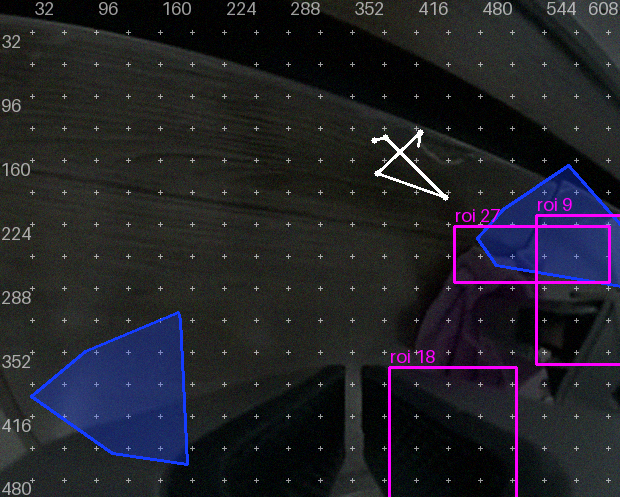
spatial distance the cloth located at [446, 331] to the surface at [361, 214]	12.3 cm
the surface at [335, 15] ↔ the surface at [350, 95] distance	3.5 cm
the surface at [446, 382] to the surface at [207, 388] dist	18.1 cm
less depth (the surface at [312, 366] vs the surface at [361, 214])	the surface at [361, 214]
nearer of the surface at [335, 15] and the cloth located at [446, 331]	the surface at [335, 15]
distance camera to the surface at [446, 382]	9.4 cm
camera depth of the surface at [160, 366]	19.8 cm
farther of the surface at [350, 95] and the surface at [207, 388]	the surface at [207, 388]
